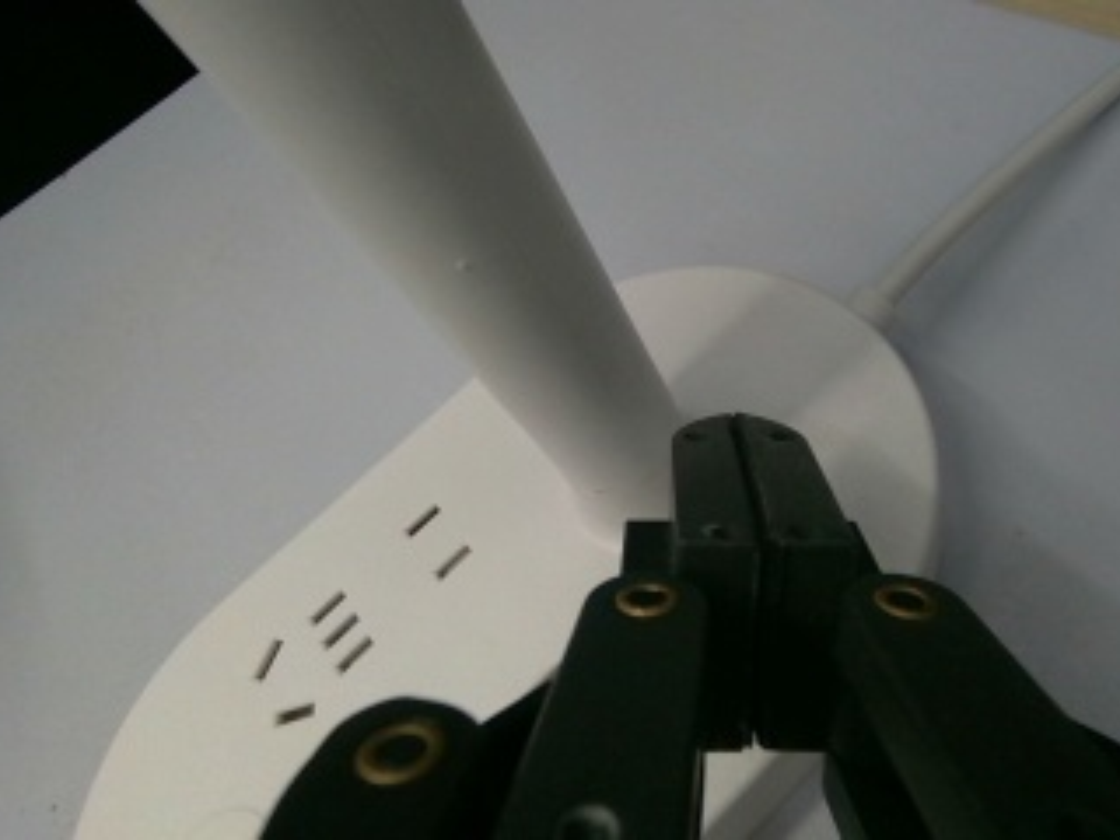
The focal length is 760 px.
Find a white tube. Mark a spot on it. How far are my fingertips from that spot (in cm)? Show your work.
Where the fingertips would meet: at (713, 464), depth ≈ 11.2 cm
White tube: at (362, 78), depth ≈ 6.5 cm
Ahead = object depth - fingertip depth = 6.5 - 11.2 = -4.7 cm
Right of the fingertips ≈ -3.4 cm
Down from the fingertips ≈ -3.6 cm
Straight-line distance = √(ahead² + right² + down²) = √((-4.7)² + (-3.4)² + (-3.6)²) = 6.8 cm
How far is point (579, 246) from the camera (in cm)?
9.2
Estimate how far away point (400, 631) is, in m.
0.14
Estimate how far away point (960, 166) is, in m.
0.20
